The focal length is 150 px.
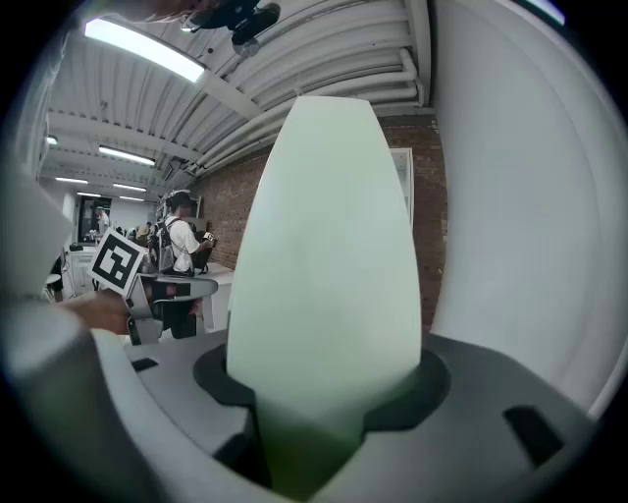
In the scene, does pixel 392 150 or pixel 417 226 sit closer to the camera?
pixel 392 150

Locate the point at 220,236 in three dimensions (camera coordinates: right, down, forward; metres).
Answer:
(-1.599, -0.239, 2.181)

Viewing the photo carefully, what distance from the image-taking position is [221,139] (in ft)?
6.072

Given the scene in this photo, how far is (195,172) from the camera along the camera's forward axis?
2330 millimetres

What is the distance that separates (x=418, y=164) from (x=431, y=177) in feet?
0.504

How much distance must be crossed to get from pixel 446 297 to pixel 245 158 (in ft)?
9.579

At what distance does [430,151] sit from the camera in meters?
0.944

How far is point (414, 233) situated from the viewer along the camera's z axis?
1043mm

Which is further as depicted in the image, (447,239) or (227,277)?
(227,277)

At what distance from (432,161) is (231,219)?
2.532 metres

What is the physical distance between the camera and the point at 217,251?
221.7 cm

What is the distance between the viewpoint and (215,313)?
129.3cm

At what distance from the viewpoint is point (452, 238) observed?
846mm

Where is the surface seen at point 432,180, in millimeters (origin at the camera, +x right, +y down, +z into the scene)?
(925, -570, 960)

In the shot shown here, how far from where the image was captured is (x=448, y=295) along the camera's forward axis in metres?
0.818

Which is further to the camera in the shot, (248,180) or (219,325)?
(248,180)

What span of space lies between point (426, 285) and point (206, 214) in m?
3.479

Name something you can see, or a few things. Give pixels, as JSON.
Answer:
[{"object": "flat box", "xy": [329, 264]}]
